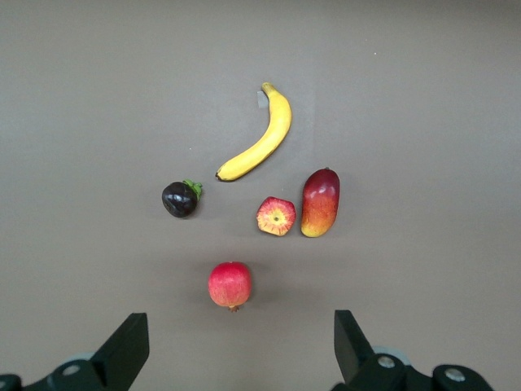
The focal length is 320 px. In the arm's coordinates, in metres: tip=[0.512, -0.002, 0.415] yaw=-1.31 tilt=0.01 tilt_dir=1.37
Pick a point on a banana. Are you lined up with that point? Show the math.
Banana: at (247, 160)
Where the gripper would land: (259, 218)
Gap right in the image ≈ -0.021 m
Gap up in the image ≈ 0.097 m
Image right, in the arm's axes = (cos(yaw), sin(yaw)) = (cos(-1.31), sin(-1.31)) = (0.258, -0.966)
Image up, in the arm's axes = (-sin(yaw), cos(yaw)) = (0.966, 0.258)
Move = gap right · image right + gap up · image up = -0.021 · (0.258, -0.966) + 0.097 · (0.966, 0.258) = (0.088, 0.045) m
Goal = tip + move = (0.512, -0.002) + (0.088, 0.045) = (0.600, 0.043) m
Length of the move = √(0.088² + 0.045²) = 0.099 m
Lined up (within 0.02 m)? 0.099 ≥ 0.02, so no
